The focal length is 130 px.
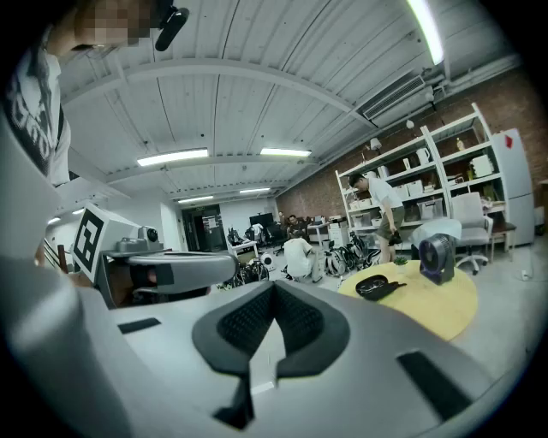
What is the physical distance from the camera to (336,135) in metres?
2.685

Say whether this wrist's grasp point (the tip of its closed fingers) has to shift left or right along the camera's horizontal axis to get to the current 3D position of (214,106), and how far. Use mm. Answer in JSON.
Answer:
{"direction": "left", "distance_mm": 829}

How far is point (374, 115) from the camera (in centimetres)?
160.5

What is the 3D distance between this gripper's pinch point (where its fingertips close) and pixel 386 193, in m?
1.872

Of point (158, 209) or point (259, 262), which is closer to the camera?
point (259, 262)

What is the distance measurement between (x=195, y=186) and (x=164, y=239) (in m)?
1.959

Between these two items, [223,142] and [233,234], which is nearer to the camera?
[223,142]

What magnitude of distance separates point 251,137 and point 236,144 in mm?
350

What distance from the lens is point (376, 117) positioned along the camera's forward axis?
1.662 metres

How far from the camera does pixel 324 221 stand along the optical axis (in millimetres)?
3916

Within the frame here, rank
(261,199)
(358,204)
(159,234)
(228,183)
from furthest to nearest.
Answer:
(261,199)
(228,183)
(159,234)
(358,204)

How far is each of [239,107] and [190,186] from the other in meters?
3.193

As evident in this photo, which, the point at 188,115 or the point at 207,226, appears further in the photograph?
the point at 207,226

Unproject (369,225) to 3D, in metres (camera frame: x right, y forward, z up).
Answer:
(1.954, 2.291, -0.209)

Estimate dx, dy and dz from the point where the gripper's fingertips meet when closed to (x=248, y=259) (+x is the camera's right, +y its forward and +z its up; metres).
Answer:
(-0.590, 2.828, -1.000)

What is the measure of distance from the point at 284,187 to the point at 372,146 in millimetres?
3819

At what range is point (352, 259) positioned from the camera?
80.11 inches

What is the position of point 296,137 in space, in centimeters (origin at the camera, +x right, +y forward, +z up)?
(51.1, 263.0, 175.8)

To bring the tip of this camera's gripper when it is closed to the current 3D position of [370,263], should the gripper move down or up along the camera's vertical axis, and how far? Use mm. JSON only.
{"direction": "down", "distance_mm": 689}

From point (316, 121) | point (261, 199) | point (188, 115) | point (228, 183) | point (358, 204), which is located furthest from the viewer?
point (261, 199)

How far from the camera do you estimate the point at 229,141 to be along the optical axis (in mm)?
2288

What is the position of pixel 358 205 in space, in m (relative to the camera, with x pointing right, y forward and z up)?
(1.808, 2.481, 0.204)

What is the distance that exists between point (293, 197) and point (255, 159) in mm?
2970

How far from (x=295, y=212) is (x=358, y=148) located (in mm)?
3494

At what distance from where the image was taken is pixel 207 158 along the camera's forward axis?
2.537 m

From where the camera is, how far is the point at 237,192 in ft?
16.084

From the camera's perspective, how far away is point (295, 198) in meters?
5.441
